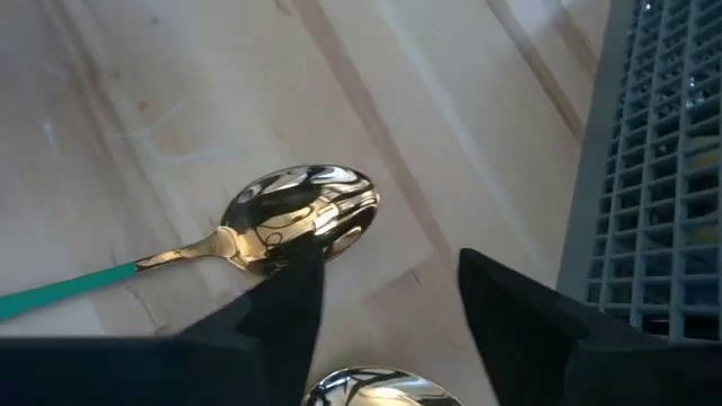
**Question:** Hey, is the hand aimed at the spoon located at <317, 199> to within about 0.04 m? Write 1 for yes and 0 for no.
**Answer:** 1

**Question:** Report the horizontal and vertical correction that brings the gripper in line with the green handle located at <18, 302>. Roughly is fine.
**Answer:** The alignment correction needed for the green handle located at <18, 302> in the gripper's frame is 0.13 m to the left and 0.02 m down.

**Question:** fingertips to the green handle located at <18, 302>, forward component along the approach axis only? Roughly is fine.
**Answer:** The remaining forward travel before the fingers are even with the green handle located at <18, 302> is 0.01 m.

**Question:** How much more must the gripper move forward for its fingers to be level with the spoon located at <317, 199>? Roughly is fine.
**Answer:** Looking down the gripper's axis, the fingertips are behind the spoon located at <317, 199> by 0.03 m.

